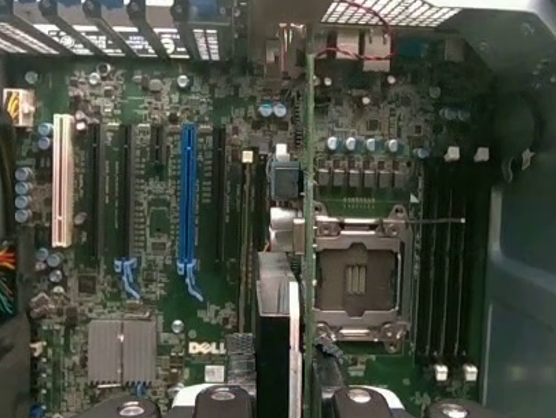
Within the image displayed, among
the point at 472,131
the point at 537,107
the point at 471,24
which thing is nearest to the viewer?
the point at 471,24

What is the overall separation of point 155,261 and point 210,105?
111 millimetres

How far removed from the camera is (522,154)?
0.34 metres

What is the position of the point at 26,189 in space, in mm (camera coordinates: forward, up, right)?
(347, 13, -165)

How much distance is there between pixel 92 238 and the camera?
0.36 meters

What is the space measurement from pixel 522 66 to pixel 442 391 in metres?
0.23

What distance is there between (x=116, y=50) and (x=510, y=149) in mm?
258

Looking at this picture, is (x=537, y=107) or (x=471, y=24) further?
(x=537, y=107)

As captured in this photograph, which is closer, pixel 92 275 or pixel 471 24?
pixel 471 24

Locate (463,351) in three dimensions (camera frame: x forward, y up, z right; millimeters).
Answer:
(383, -98, 128)

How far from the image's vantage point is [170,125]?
14.02 inches

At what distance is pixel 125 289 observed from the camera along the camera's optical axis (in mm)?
346

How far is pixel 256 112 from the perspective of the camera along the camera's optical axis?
0.36 metres

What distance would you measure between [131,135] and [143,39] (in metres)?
0.08

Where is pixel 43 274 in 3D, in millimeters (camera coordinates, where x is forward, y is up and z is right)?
(356, -44, -157)

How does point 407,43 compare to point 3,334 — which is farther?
point 407,43

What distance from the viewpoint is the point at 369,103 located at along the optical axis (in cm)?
36.5

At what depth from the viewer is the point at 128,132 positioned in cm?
35.2

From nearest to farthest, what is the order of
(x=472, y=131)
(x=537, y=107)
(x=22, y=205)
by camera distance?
(x=537, y=107) < (x=22, y=205) < (x=472, y=131)

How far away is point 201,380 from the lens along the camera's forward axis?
37.4 cm

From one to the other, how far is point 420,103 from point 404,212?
2.94 inches

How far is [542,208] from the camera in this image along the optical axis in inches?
12.65

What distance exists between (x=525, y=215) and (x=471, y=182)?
0.04 meters
